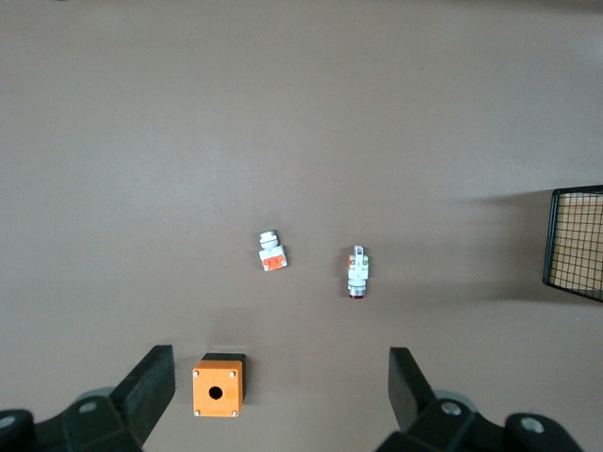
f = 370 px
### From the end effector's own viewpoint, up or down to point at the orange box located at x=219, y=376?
down

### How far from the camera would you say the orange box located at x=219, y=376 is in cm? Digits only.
56.5

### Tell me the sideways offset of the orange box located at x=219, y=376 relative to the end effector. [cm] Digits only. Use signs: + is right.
-12.3

